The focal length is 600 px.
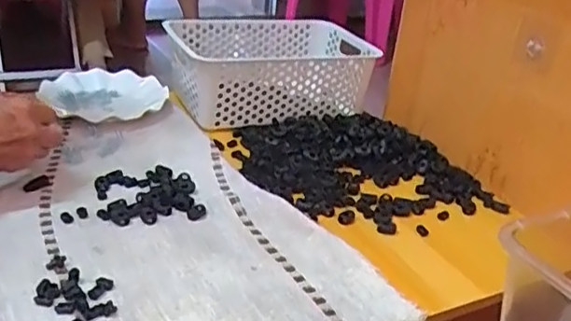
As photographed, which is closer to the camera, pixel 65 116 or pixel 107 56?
pixel 65 116

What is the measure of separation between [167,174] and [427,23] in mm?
402

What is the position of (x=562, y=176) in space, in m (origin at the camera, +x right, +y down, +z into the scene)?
(0.324, 0.019, 0.702)

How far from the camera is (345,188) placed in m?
0.743

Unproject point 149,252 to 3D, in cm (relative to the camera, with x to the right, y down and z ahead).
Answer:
(-13.6, 9.2, 60.1)

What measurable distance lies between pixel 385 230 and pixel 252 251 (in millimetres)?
164

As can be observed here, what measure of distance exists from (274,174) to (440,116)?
0.862 ft

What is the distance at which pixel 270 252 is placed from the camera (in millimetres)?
616

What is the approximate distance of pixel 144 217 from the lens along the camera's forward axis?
639 mm

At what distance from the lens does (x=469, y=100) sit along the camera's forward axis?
2.596 feet

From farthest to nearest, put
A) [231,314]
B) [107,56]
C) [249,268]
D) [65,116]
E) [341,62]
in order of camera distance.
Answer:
[107,56], [341,62], [65,116], [249,268], [231,314]

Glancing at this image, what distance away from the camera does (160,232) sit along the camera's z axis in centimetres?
62.9

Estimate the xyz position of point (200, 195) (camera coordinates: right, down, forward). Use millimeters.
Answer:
(-99, 40, 691)

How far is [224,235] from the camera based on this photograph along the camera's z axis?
0.629 meters

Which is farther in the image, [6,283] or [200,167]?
[200,167]

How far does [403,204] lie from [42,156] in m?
0.415

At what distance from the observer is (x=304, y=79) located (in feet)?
2.904

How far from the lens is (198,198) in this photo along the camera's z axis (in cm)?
67.8

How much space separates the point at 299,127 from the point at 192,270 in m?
0.342

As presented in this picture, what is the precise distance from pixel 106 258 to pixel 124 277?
3.6cm

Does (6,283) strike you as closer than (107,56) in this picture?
Yes

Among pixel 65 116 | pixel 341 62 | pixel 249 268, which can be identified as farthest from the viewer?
pixel 341 62

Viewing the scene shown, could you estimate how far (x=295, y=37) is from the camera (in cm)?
100.4
